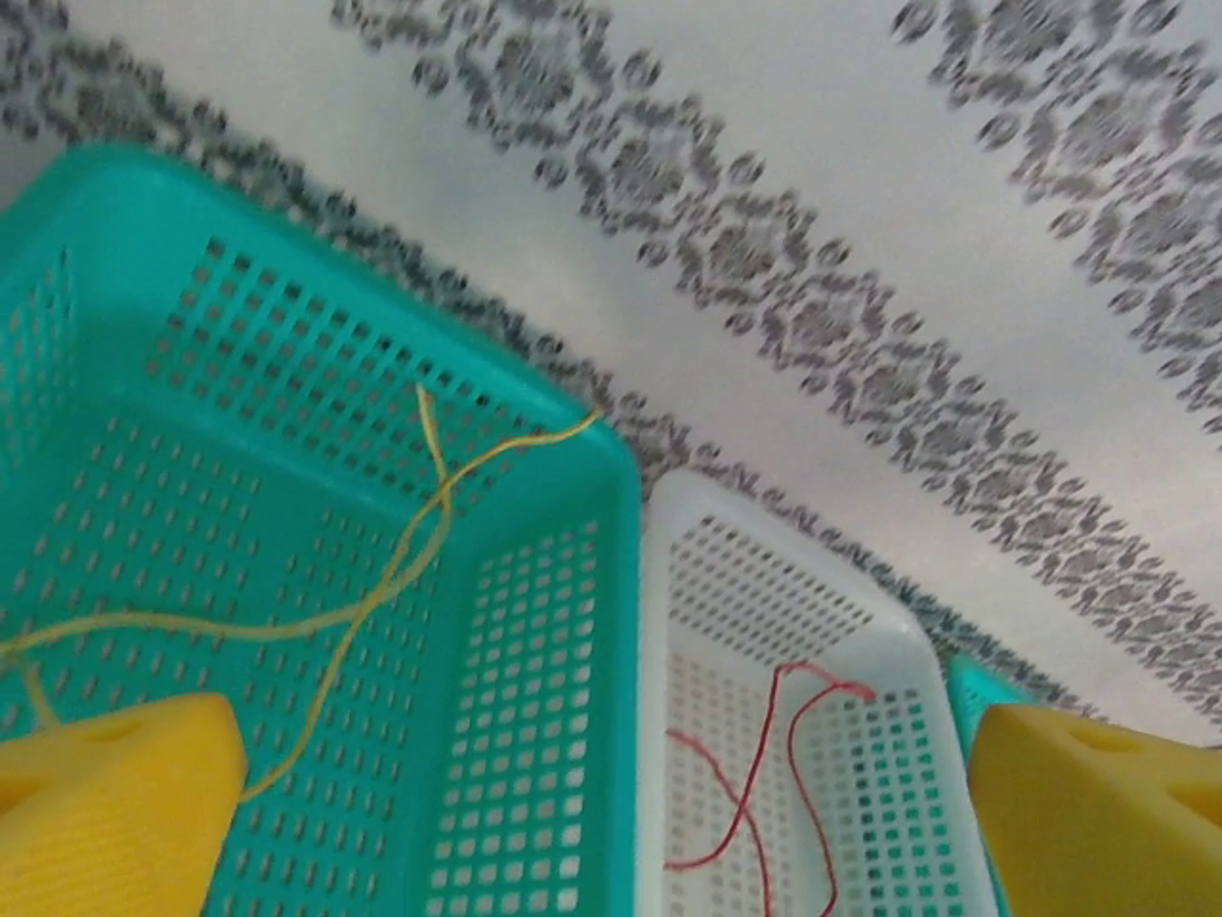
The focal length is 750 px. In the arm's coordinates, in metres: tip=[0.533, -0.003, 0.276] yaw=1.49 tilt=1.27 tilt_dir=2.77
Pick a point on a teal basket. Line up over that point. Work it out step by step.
Teal basket: pixel (214, 457)
Where the gripper would land: below the image
Offset right in the image: about -0.021 m
Offset up in the image: about 0.185 m
Image right, in the arm's axes = (cos(yaw), sin(yaw)) = (cos(1.49), sin(1.49)) = (0.081, 0.997)
Image up, in the arm's axes = (-sin(yaw), cos(yaw)) = (-0.997, 0.081)
Move = offset right * image right + offset up * image up = -0.021 * (0.081, 0.997) + 0.185 * (-0.997, 0.081) = (-0.186, -0.006) m
New position = tip + move = (0.533, -0.003) + (-0.186, -0.006) = (0.347, -0.009) m
Distance to move = sqrt((-0.186)^2 + (-0.006)^2) = 0.186 m
Already lined up (within 0.02 m)? 0.186 >= 0.02, so no
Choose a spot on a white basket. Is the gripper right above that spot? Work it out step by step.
White basket: pixel (745, 597)
Where the gripper would land: below the image
Offset right in the image: about 0.285 m
Offset up in the image: about 0.209 m
Image right, in the arm's axes = (cos(yaw), sin(yaw)) = (cos(1.49), sin(1.49)) = (0.081, 0.997)
Image up, in the arm's axes = (-sin(yaw), cos(yaw)) = (-0.997, 0.081)
Move = offset right * image right + offset up * image up = 0.285 * (0.081, 0.997) + 0.209 * (-0.997, 0.081) = (-0.185, 0.301) m
New position = tip + move = (0.533, -0.003) + (-0.185, 0.301) = (0.348, 0.298) m
Distance to move = sqrt((-0.185)^2 + 0.301^2) = 0.353 m
Lined up (within 0.02 m)? 0.353 >= 0.02, so no
